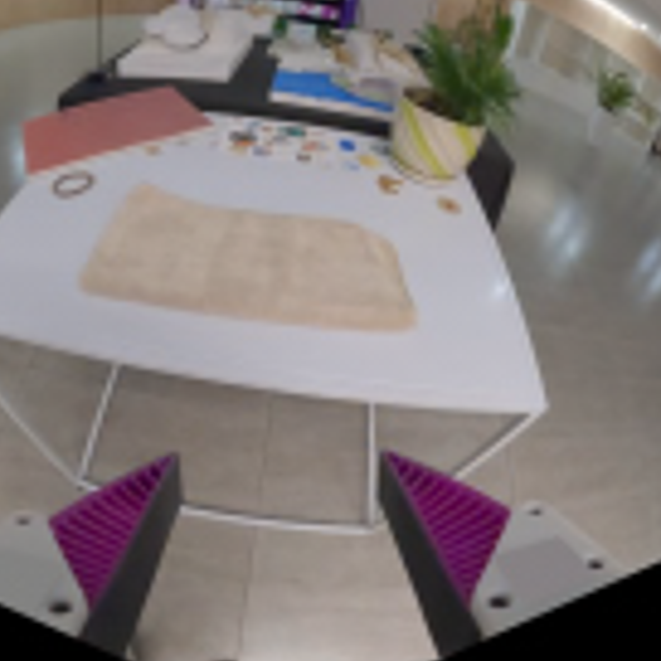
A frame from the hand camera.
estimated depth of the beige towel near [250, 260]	0.512 meters
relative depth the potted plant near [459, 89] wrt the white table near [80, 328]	0.185 meters
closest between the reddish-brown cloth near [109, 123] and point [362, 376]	point [362, 376]
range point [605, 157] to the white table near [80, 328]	5.442 meters
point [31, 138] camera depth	0.621 meters
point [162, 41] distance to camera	0.949 meters
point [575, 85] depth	4.604 meters
